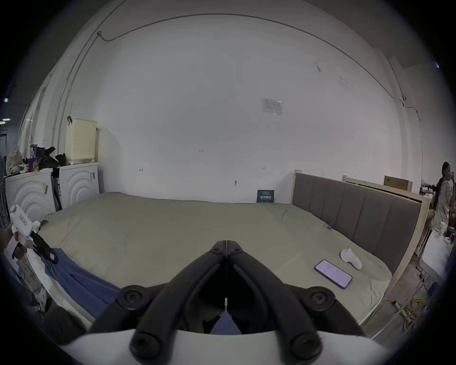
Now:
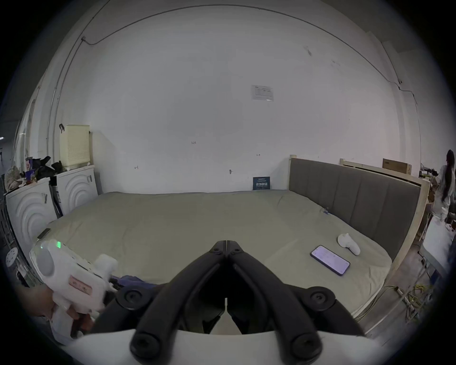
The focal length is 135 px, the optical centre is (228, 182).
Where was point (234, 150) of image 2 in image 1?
[240, 161]
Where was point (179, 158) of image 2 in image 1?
[185, 165]
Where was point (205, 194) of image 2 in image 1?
[209, 203]
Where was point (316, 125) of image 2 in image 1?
[322, 141]
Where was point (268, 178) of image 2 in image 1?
[272, 192]
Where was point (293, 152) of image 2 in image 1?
[298, 168]
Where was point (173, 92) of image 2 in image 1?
[184, 98]
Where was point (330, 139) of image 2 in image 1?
[334, 156]
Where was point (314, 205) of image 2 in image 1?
[317, 220]
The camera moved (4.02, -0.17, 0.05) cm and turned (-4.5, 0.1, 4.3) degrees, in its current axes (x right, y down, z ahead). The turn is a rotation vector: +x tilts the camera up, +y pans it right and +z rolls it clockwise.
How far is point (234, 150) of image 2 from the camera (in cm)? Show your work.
Same point in image 1: (240, 161)
Lens distortion: small
Without the rotation = (240, 161) rotated by (4.5, -0.1, -4.3) degrees = (238, 149)
Shift in x = 238 - 234 = 4 px, too small to triangulate
Estimated depth ≈ 122.9 cm
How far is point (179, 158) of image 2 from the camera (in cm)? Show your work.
Same point in image 1: (185, 165)
Lens distortion: small
Without the rotation = (185, 165) rotated by (4.5, -0.1, -4.3) degrees = (183, 157)
Shift in x = 183 - 179 = 4 px, too small to triangulate
Estimated depth ≈ 120.9 cm
